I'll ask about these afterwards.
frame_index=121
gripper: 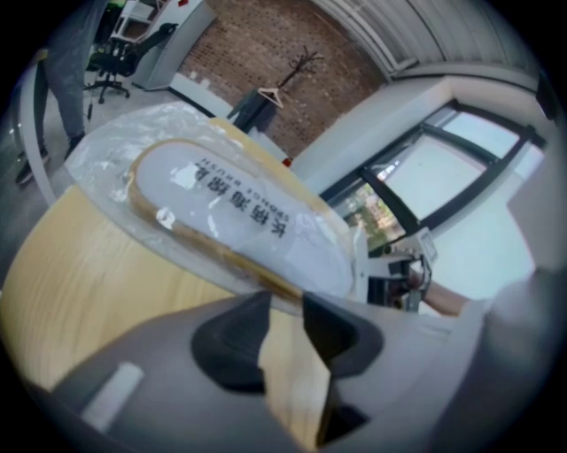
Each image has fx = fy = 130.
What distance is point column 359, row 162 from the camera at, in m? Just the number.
1.161
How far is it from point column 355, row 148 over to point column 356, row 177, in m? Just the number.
0.305
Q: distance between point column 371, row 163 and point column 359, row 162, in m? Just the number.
0.128
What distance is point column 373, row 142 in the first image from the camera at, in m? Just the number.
1.007
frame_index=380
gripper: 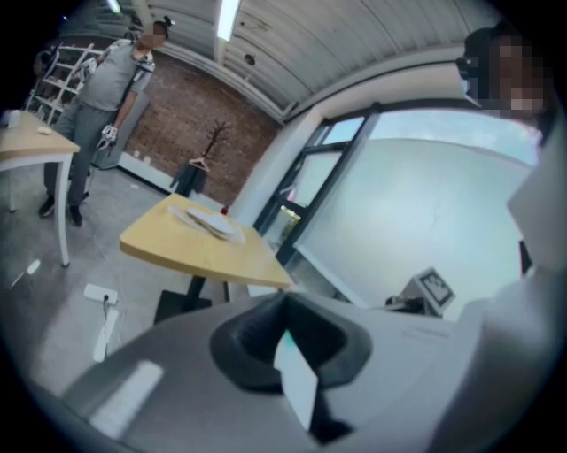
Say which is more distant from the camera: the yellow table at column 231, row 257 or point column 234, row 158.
point column 234, row 158
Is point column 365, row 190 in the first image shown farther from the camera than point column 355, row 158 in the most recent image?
yes
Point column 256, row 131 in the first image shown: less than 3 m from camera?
yes
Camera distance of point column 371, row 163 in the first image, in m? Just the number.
1.119
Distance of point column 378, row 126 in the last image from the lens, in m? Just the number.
0.997
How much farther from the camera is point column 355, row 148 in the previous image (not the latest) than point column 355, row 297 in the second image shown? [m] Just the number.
0.349
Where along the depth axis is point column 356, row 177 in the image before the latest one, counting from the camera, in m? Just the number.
1.250
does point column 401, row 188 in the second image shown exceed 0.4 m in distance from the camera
yes
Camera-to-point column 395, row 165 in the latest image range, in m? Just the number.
0.779
